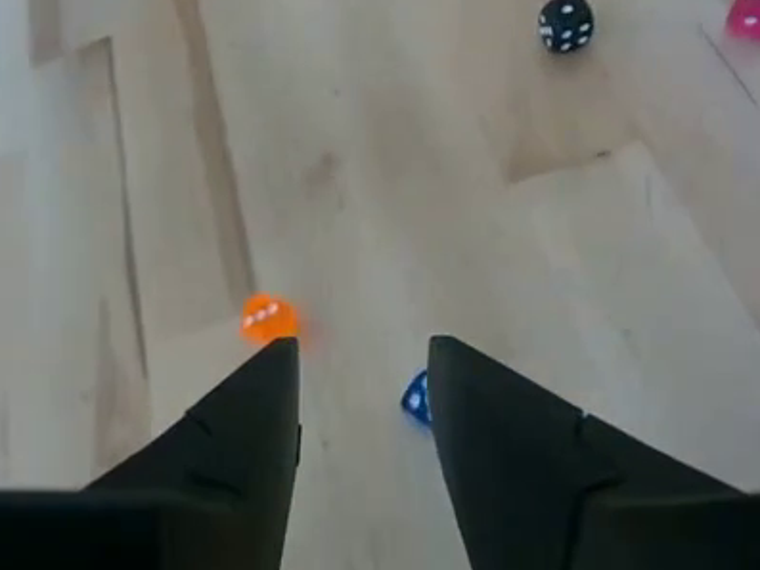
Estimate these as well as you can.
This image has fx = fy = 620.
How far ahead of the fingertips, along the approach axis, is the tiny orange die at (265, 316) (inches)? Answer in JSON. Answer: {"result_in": 2.9}
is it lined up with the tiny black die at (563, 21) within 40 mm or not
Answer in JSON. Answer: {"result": false}
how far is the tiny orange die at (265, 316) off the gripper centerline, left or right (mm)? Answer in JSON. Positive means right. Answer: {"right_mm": -24}
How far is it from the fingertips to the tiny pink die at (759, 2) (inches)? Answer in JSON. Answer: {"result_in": 7.1}
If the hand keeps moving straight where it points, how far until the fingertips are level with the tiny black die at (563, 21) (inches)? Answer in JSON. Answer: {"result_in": 4.9}
